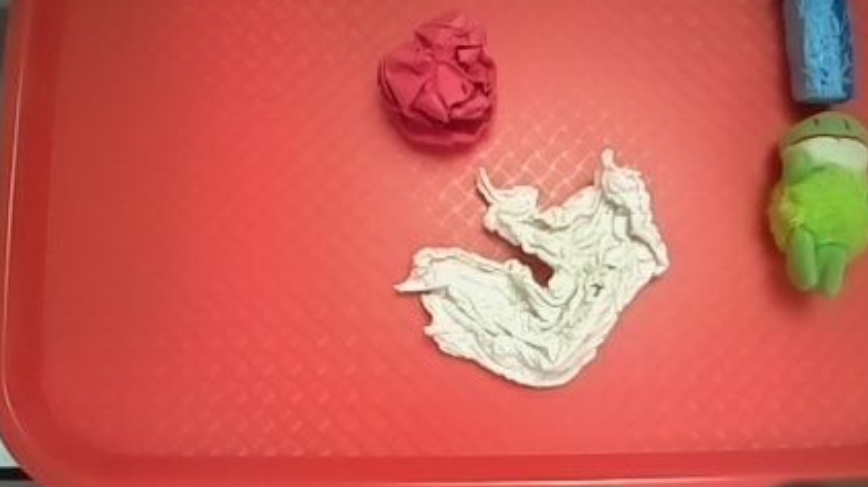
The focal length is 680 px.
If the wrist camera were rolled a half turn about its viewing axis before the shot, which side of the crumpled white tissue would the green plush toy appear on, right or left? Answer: Left
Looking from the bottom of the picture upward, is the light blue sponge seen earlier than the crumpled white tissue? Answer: No
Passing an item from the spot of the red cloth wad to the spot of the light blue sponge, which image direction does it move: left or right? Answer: Right
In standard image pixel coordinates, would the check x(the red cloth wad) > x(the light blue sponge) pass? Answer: No
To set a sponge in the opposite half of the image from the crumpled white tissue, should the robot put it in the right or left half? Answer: Left
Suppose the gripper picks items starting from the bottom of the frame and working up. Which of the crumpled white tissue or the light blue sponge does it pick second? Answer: The light blue sponge
